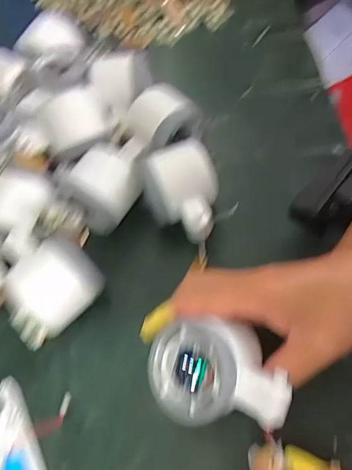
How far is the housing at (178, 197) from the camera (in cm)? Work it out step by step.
Opposite edges: (192, 137), (192, 243)
Real size ~ 8.9 cm
Size in pixels = 243 - 137 = 106 px
Focal length ~ 420 px
Depth = focal length * real size / size in pixels = 420 * 8.9 / 106 = 35.3 cm
